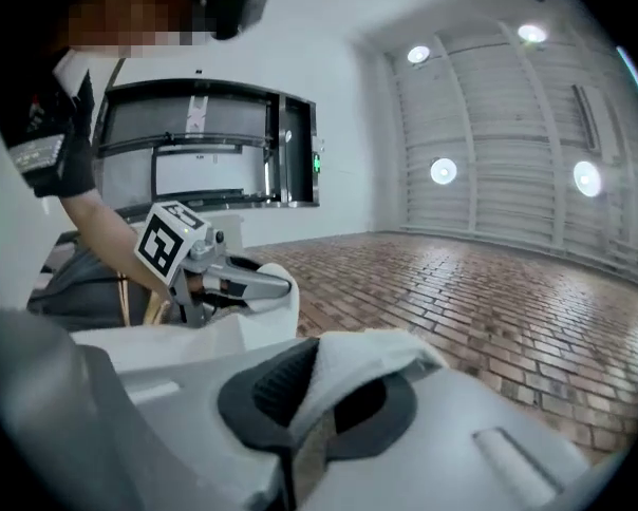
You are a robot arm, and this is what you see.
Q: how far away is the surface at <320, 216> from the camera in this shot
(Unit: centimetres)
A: 259.1 cm
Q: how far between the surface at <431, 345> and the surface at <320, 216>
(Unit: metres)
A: 2.435 m
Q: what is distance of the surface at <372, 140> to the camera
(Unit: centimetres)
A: 303.1 cm
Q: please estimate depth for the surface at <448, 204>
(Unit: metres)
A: 2.652 m
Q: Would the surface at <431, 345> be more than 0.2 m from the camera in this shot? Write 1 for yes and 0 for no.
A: 1
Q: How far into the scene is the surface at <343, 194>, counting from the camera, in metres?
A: 2.795 m
